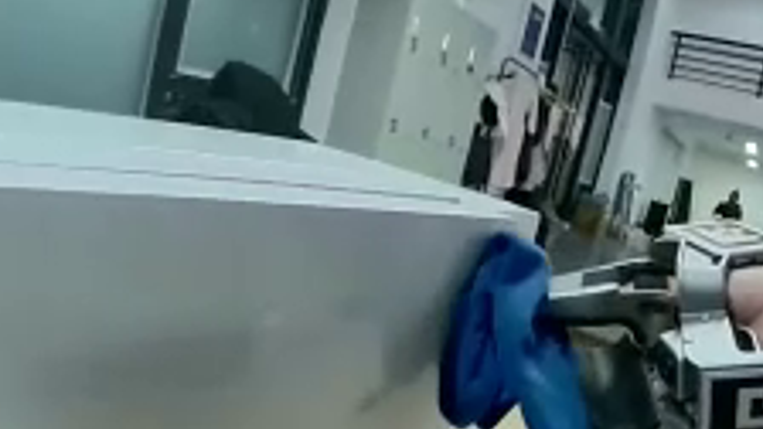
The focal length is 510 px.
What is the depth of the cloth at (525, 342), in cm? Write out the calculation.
True size ≈ 8.2 cm
Edge pixels: (444, 342), (570, 342)
Size in the image = 570 - 444 = 126 px
Depth = focal length * true size / size in the image = 510 * 8.2 / 126 = 33.2 cm
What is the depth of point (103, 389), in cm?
17.5
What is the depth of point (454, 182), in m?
3.56
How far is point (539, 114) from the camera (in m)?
4.34
